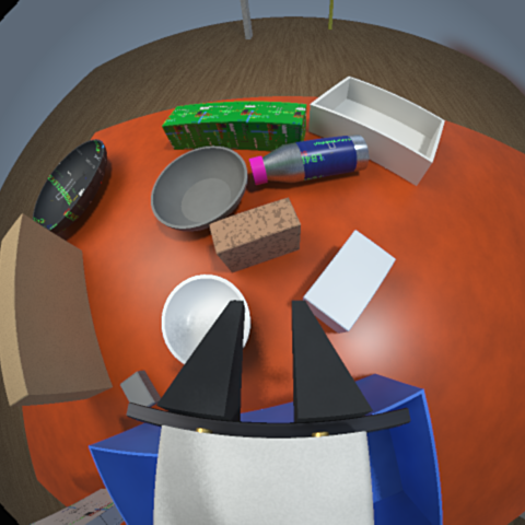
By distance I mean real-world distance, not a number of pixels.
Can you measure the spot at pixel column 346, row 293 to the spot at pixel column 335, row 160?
14 centimeters
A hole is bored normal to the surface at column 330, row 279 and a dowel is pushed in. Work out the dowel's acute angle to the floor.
90°
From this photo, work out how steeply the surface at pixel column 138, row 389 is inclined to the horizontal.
1°
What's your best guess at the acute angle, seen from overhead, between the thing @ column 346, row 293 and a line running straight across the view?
49°
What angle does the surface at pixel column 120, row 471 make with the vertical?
0°
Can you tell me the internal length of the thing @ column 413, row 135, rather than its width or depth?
15 centimeters
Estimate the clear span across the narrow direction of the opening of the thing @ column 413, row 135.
11 centimeters
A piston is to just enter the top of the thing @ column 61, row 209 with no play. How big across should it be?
17 centimeters
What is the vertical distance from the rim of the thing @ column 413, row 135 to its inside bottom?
4 centimeters
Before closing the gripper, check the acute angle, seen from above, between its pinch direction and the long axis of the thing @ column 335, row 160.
14°
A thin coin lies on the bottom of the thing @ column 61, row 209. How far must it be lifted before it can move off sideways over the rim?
4 centimeters
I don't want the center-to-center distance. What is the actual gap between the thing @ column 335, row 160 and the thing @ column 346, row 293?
8 centimeters
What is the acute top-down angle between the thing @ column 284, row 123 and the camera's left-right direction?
12°
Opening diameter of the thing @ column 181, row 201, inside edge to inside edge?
10 centimeters
